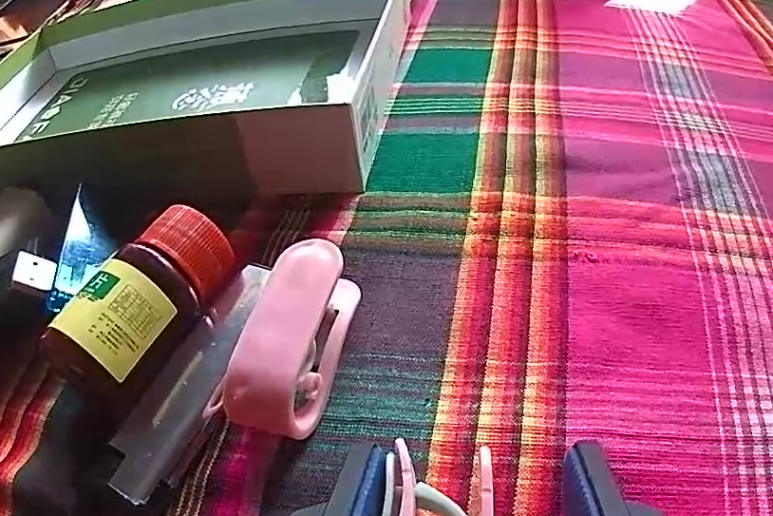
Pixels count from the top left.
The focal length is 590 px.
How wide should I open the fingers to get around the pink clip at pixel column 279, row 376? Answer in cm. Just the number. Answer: 2.4
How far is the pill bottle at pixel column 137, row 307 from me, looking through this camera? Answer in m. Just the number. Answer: 0.128
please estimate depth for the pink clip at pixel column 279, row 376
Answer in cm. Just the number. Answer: 12.2
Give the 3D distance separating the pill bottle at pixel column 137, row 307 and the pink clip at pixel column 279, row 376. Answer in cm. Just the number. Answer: 4.4
